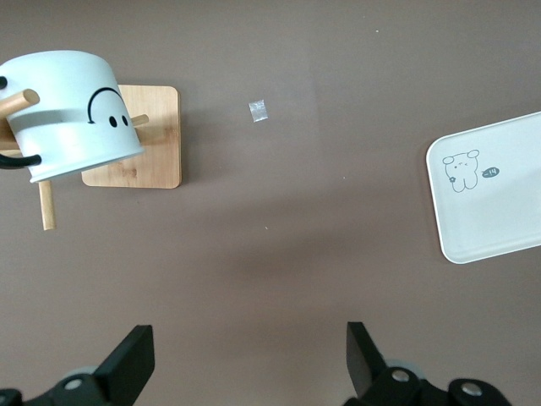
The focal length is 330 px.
Where does the white mug sit laterally compared with the fingertips?
A) left: 14 cm
B) right: 14 cm
A) left: 14 cm
Going 20 cm along the direction the fingers point: short of the small white scrap at pixel (258, 109) still?
A) No
B) Yes
B) Yes
Give the along-axis distance from the fingertip plane to the white mug.
A) 9 cm
B) 17 cm
A) 9 cm
In the end effector frame, what up/down move lines me up with the small white scrap at pixel (258, 109)?
A) up: 18 cm
B) down: 18 cm
A) up: 18 cm
